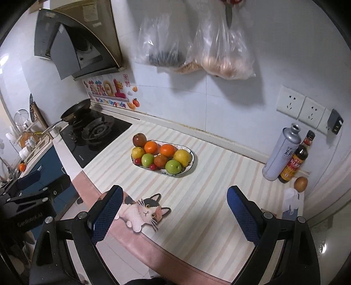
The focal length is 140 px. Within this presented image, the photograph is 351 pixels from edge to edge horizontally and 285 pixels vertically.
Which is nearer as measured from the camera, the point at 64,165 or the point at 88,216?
the point at 88,216

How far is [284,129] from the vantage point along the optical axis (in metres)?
0.332

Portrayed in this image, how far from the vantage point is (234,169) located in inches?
20.00

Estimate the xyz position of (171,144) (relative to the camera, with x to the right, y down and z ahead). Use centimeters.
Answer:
(-1.4, -1.7, 57.0)

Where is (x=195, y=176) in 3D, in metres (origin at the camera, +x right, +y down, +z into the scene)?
(0.080, 0.104, 0.509)

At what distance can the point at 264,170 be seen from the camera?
1.482 feet

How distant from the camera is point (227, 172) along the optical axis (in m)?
0.500

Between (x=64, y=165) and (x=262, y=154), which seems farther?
(x=64, y=165)

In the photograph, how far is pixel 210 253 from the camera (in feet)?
1.010

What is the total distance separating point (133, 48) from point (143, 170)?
57.1 centimetres

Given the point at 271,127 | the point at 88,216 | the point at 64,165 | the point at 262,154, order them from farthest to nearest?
1. the point at 64,165
2. the point at 262,154
3. the point at 271,127
4. the point at 88,216

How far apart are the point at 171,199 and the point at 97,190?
324 mm

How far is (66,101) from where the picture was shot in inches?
37.53

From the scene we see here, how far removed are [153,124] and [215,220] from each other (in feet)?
1.989

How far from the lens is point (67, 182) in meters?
0.132

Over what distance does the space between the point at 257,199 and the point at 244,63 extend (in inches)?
17.35

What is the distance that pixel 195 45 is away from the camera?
30.4 centimetres
